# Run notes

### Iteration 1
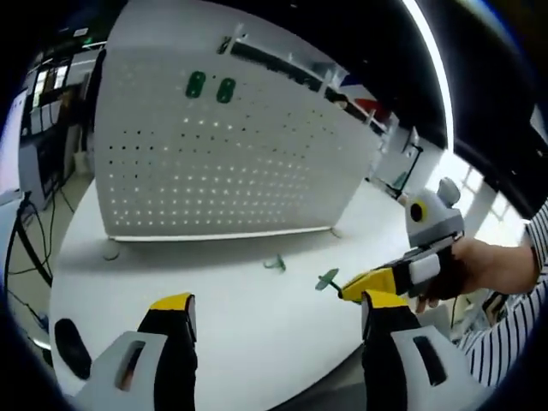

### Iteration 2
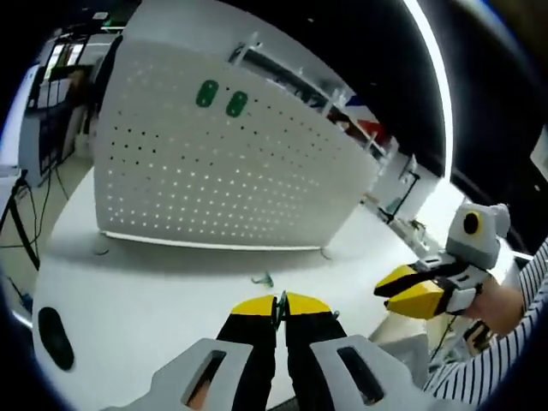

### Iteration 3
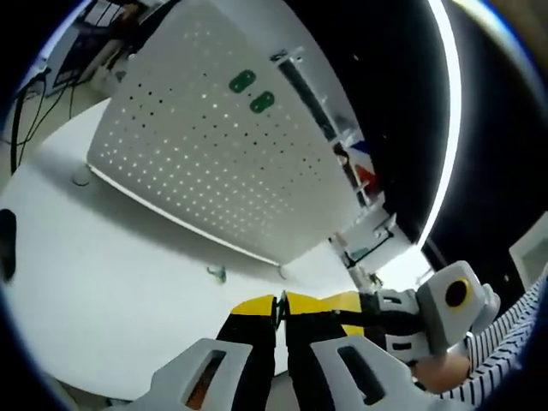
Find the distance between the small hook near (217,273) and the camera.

It's 39.6 cm away.

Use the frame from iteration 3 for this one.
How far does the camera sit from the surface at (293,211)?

Close to 48.1 cm.

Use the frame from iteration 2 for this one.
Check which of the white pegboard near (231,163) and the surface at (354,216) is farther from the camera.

Looks like the surface at (354,216).

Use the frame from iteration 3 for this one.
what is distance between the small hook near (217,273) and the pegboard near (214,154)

Roughly 26.8 cm in a straight line.

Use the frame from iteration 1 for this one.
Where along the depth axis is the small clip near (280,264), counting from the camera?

About 42.1 cm from the camera.

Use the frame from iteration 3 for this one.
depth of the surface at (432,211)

The camera is 252.8 cm from the surface at (432,211).

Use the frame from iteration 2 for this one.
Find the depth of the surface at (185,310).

Depth: 25.6 cm.

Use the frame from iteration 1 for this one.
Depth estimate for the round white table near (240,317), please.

It's roughly 27.7 cm from the lens.

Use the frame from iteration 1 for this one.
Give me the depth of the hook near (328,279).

Approximately 14.7 cm.

